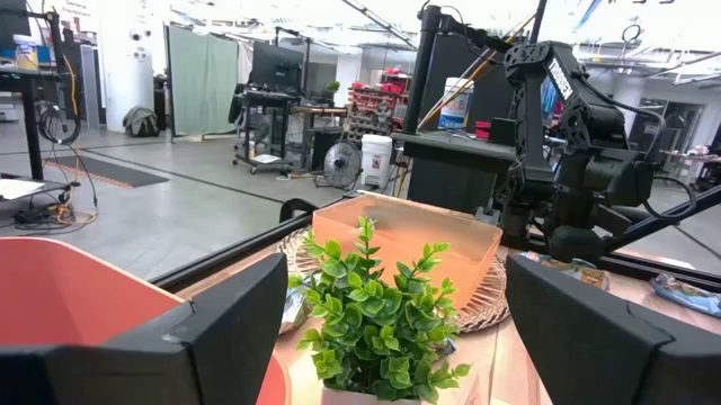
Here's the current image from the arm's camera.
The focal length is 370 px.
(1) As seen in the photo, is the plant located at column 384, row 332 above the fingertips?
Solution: No.
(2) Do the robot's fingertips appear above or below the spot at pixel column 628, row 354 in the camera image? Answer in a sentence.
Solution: In the camera image, the robot's fingertips are above the spot at pixel column 628, row 354.
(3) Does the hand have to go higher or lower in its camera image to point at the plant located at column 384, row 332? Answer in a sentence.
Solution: For the jaws to point directly at the plant located at column 384, row 332, the camera frame direction is down.
